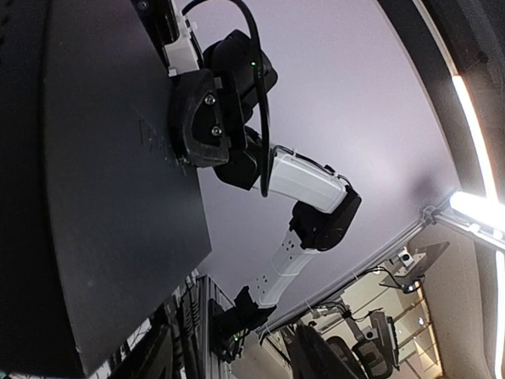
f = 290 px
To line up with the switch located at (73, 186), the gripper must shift left.
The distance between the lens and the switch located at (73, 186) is 4.0cm.
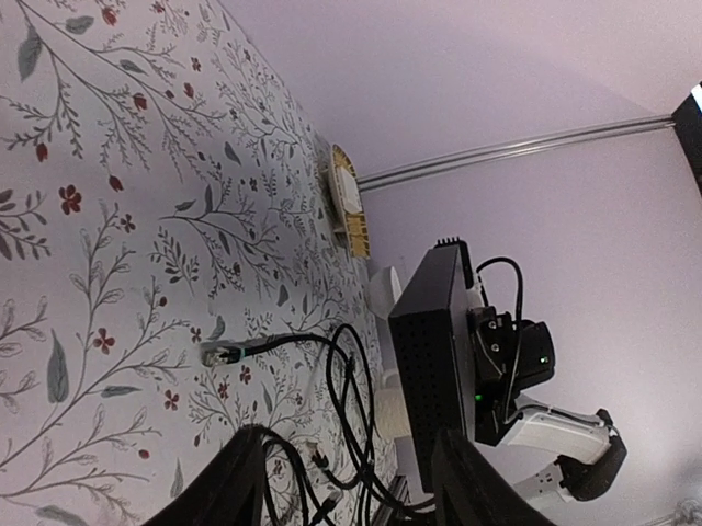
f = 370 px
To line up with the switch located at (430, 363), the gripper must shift right.
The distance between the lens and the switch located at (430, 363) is 15.0cm.
